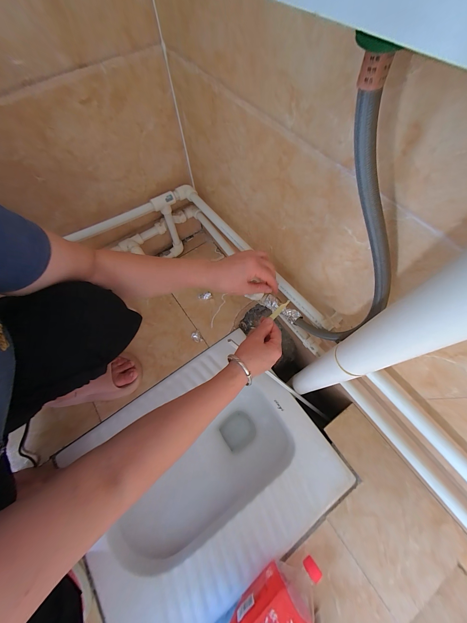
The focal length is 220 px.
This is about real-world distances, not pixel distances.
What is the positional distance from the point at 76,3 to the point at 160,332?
572 mm

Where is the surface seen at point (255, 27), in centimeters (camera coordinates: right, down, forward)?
(2.4, -29.9, 23.2)

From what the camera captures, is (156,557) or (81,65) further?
(156,557)

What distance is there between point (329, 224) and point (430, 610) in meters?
0.89

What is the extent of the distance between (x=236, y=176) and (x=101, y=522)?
510 mm

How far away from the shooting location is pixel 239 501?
46.9cm

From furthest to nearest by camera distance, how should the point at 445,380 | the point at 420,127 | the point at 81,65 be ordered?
the point at 81,65
the point at 445,380
the point at 420,127

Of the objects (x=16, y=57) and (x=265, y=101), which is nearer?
(x=265, y=101)

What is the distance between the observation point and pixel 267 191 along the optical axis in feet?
1.16

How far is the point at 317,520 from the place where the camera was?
427mm

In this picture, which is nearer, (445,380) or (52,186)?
(445,380)

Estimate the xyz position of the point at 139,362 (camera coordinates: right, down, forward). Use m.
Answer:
(-0.242, 0.132, 0.567)

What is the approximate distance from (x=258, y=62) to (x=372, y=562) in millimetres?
797

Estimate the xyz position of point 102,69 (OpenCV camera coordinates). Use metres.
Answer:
(-0.215, -0.396, 0.361)

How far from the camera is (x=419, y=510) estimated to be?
0.44 meters

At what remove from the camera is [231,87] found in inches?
11.66

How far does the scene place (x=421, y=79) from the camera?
15.2 centimetres

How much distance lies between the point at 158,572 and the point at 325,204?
690mm

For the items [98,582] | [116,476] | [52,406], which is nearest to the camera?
[116,476]

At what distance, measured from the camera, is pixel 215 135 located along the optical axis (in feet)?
1.26

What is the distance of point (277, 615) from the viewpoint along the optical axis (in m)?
0.34

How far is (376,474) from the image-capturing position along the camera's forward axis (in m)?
0.46

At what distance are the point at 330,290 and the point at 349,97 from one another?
23.2cm
